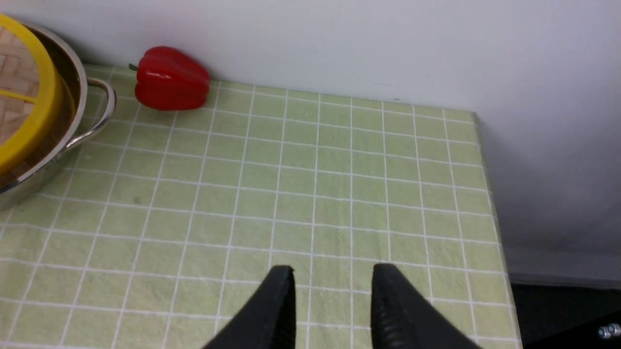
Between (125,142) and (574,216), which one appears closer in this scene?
(125,142)

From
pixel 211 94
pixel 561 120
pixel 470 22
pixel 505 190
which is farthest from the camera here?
pixel 505 190

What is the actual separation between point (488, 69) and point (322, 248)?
333mm

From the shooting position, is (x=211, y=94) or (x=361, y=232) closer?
(x=361, y=232)

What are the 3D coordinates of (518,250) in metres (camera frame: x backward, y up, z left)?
(-1.156, -0.202, -0.550)

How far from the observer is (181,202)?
1.735 ft

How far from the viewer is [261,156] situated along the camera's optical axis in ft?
1.900

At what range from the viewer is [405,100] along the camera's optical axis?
66.1 centimetres

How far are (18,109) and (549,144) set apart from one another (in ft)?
2.495

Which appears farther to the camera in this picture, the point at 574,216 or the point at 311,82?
the point at 574,216

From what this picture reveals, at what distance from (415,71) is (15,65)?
1.567ft

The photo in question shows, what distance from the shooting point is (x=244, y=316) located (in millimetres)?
88

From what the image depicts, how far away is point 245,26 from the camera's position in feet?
1.812

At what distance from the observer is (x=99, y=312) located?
45.2 cm

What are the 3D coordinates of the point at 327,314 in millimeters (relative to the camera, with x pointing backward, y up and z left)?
(-480, -154, -19)

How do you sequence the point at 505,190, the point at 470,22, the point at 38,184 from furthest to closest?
the point at 505,190
the point at 470,22
the point at 38,184

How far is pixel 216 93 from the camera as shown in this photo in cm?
62.3

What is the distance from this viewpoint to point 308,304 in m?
0.483

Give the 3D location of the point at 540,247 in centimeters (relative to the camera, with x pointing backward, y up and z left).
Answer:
(-114.7, -19.3, -60.5)

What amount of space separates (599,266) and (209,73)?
1206 mm

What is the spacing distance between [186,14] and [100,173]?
0.217 meters

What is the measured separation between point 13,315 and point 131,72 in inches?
13.33

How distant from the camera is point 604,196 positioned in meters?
0.895
